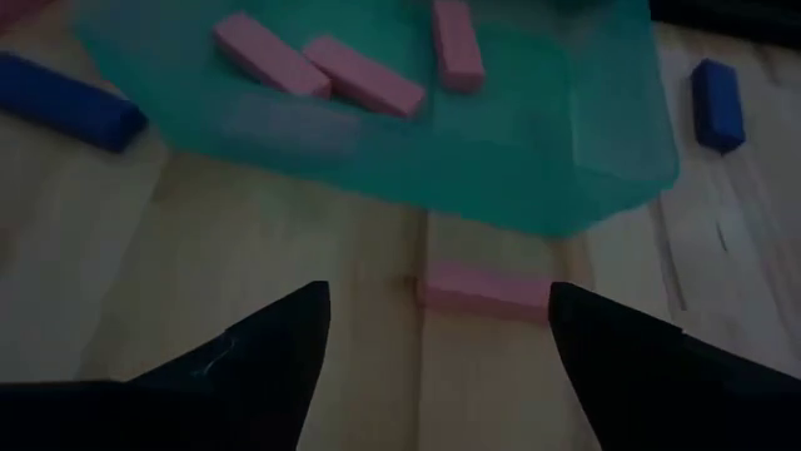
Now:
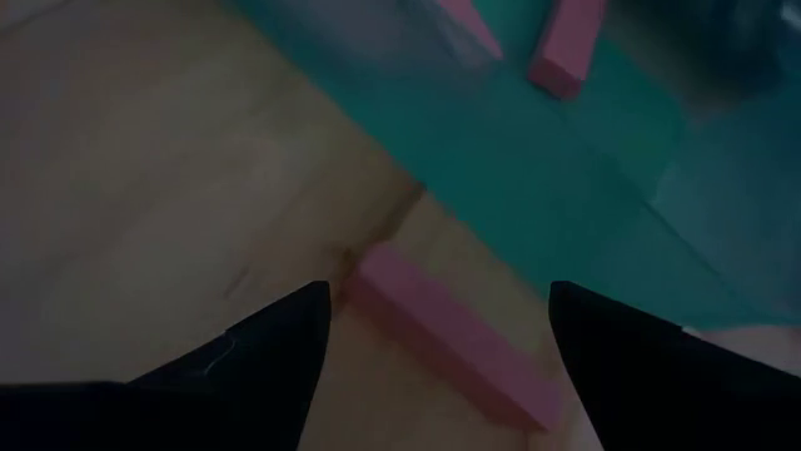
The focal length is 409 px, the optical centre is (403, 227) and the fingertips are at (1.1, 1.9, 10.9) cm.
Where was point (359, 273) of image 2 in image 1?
[426, 287]
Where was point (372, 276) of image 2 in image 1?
[434, 284]
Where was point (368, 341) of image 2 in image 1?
[451, 323]
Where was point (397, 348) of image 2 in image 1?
[469, 317]
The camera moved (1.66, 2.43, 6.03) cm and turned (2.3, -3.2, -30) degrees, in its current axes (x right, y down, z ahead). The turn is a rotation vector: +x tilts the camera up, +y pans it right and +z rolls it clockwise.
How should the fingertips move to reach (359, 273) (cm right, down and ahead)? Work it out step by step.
Same point in image 1: (426, 287)
Lens distortion: small
Corrected for the turn = (426, 287) rotated by (-2.3, 3.2, 30) degrees = (411, 313)
Parallax in x = 411 - 359 = 52 px
Pixels from centre = 411 - 403 = 8 px
Depth = (focal length × move right - pixels from centre × move ahead) / parallax = (409 × 1.66 - 8 × 6.03) / 52 = (678.94 - 48.24) / 52 = 630.7 / 52 = 12.1 cm
Right of the camera = (x - centre x) × depth / focal length = (359 - 403) × 12.1 / 409 = -1.3 cm
Down from the camera = (y - centre y) × depth / focal length = (273 - 227) × 12.1 / 409 = 1.4 cm
Offset = (right, down, depth) - fingertips = (-1.3, 1.4, 12.1) - (1.1, 1.9, 10.9) = (-2.4, -0.5, 1.2) cm
Is that point where the fingertips would close? maybe
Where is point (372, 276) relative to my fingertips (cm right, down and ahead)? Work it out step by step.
Same point in image 1: (434, 284)
Lens distortion: small
Corrected for the turn = (434, 284) rotated by (-2.3, 3.2, 30) degrees = (419, 314)
Parallax in x = 419 - 372 = 47 px
Pixels from centre = 419 - 403 = 16 px
Depth = (focal length × move right - pixels from centre × move ahead) / parallax = (409 × 1.66 - 16 × 6.03) / 47 = (678.94 - 96.48) / 47 = 582.46 / 47 = 12.4 cm
Right of the camera = (x - centre x) × depth / focal length = (372 - 403) × 12.4 / 409 = -0.9 cm
Down from the camera = (y - centre y) × depth / focal length = (276 - 227) × 12.4 / 409 = 1.5 cm
Offset = (right, down, depth) - fingertips = (-0.9, 1.5, 12.4) - (1.1, 1.9, 10.9) = (-2.0, -0.4, 1.5) cm
Is that point where the fingertips would close? no
